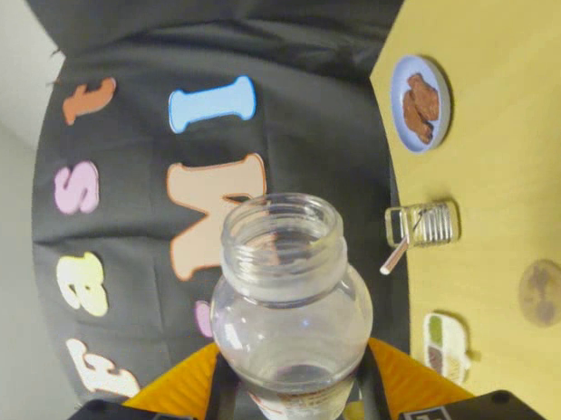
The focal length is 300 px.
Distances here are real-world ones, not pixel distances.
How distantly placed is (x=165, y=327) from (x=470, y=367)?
0.803m

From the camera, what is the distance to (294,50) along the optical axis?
2.799 feet

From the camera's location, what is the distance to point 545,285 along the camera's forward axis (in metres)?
0.210

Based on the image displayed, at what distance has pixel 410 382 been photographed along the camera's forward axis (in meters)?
0.085

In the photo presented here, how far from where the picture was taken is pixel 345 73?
32.98 inches

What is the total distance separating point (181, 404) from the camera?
0.078 metres

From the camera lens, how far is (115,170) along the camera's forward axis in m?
0.874

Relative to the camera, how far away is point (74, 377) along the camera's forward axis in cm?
79.9

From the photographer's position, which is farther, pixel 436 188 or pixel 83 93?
pixel 83 93

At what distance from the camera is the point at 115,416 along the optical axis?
58mm

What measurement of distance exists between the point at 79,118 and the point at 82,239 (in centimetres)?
55.2

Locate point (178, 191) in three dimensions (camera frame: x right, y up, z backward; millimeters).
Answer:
(-298, 65, -838)

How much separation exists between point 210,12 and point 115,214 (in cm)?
87.2

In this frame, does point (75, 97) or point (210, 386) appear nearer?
point (210, 386)

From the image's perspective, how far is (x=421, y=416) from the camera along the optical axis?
5.8 centimetres

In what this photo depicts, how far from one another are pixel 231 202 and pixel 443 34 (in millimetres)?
687

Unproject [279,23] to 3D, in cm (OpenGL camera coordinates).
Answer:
(-1.6, 73.5, -82.9)

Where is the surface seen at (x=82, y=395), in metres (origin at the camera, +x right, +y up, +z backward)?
(-0.866, -0.866, -0.786)

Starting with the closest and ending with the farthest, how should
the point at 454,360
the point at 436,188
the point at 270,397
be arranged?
the point at 270,397 → the point at 454,360 → the point at 436,188

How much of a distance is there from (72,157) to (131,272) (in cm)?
56.7

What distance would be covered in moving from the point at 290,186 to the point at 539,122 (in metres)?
0.640

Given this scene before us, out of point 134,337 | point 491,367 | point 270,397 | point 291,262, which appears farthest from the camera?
point 134,337

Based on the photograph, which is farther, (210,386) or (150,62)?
(150,62)
